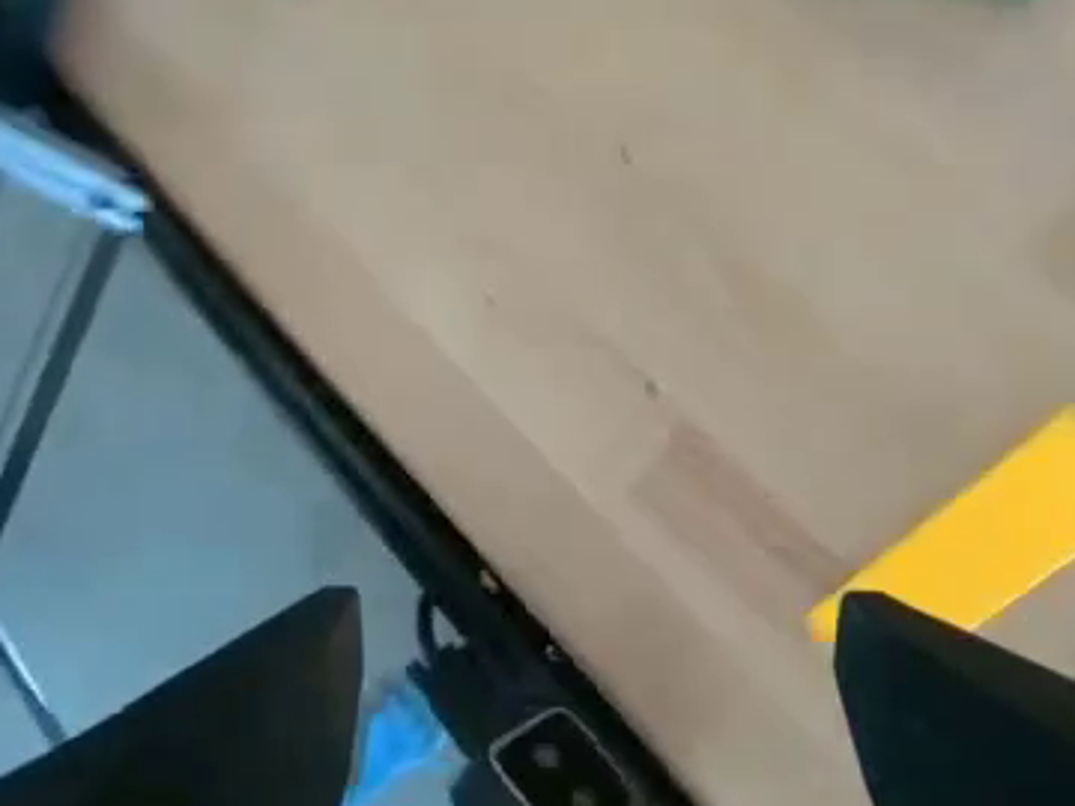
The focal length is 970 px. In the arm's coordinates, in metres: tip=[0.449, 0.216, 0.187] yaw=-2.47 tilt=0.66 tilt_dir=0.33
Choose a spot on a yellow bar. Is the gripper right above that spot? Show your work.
Yellow bar: pixel (989, 532)
Where the gripper would land: (974, 440)
Gap right in the image ≈ 0.008 m
Gap up in the image ≈ -0.023 m
Image right, in the arm's axes = (cos(yaw), sin(yaw)) = (cos(-2.47), sin(-2.47)) = (-0.783, -0.622)
Image up, in the arm's axes = (-sin(yaw), cos(yaw)) = (0.622, -0.783)
Move = gap right · image right + gap up · image up = 0.008 · (-0.783, -0.622) + (-0.023) · (0.622, -0.783) = (-0.021, 0.013) m
Goal = tip + move = (0.449, 0.216) + (-0.021, 0.013) = (0.428, 0.229) m
Length of the move = √((-0.021)² + 0.013²) = 0.025 m
Lined up (within 0.02 m)? 0.025 ≥ 0.02, so no
